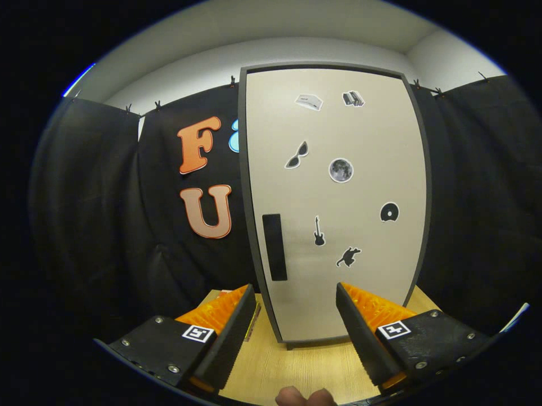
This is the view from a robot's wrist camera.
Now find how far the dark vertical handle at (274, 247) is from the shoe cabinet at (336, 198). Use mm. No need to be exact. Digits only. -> 143
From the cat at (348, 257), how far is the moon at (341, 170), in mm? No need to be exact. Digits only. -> 186
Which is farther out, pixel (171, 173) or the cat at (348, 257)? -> pixel (171, 173)
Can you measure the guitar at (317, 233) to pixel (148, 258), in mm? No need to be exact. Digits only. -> 969
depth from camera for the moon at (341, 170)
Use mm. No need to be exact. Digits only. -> 294
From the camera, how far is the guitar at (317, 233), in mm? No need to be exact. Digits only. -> 314
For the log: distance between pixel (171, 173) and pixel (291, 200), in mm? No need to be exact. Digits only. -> 822
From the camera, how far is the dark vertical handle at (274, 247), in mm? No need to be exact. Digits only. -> 299
